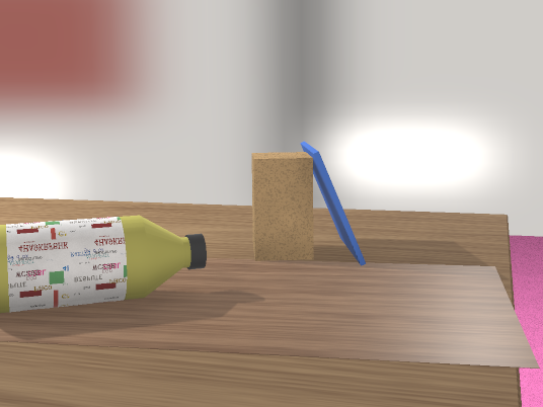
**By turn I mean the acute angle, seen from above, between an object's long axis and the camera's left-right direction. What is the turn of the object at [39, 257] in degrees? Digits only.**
19

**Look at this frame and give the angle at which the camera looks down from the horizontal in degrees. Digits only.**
9

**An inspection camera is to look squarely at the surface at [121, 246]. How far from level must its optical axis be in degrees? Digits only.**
28

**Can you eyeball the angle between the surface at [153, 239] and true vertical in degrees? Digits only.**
31

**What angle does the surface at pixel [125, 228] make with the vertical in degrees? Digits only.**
57

